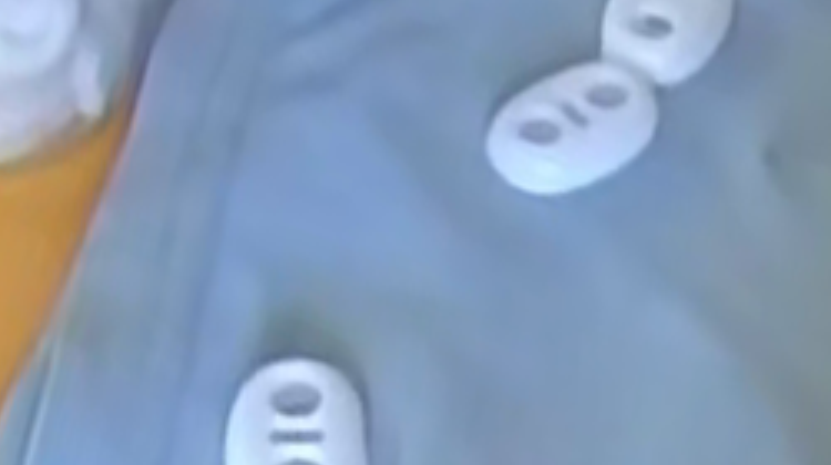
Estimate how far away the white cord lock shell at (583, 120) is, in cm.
26.4
